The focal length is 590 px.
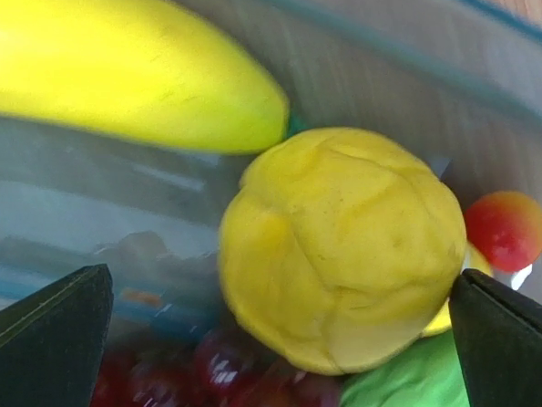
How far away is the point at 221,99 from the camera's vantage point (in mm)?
137

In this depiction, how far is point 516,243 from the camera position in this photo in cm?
17.7

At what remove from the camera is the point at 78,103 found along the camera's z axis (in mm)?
127

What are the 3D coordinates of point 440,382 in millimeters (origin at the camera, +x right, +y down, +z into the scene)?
(56, 59, 193)

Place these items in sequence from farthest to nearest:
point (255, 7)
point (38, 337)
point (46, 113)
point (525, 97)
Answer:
point (525, 97) > point (255, 7) > point (46, 113) > point (38, 337)

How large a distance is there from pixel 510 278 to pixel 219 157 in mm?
100

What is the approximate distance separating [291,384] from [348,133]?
0.079 m

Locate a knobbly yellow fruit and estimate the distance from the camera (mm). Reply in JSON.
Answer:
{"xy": [342, 251], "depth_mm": 134}

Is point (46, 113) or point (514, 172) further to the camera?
point (514, 172)

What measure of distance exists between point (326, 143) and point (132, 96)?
0.048 meters

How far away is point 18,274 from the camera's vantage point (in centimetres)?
19.3

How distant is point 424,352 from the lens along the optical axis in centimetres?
19.8

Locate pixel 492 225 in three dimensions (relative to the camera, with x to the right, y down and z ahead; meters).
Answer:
(0.068, 0.007, 0.179)

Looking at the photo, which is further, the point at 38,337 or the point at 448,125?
the point at 448,125

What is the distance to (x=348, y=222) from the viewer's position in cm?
13.5

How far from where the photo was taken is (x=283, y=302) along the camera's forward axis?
142 mm

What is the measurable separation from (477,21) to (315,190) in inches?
2.91

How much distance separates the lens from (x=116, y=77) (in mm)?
123
